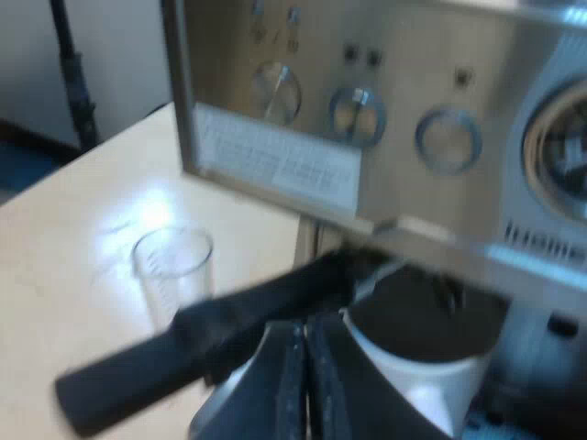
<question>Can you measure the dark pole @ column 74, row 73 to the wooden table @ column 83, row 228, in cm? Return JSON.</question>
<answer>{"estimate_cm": 85}</answer>
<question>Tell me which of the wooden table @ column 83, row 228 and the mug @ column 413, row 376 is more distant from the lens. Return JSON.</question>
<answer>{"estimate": "wooden table"}</answer>
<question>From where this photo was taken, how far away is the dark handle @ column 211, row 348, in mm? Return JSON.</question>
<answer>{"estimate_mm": 203}</answer>
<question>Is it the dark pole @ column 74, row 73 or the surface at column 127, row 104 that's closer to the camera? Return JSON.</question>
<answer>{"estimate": "dark pole @ column 74, row 73"}</answer>
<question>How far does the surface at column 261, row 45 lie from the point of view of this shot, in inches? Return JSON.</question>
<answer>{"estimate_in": 7}</answer>
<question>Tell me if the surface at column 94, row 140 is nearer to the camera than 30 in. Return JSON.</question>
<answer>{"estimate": false}</answer>
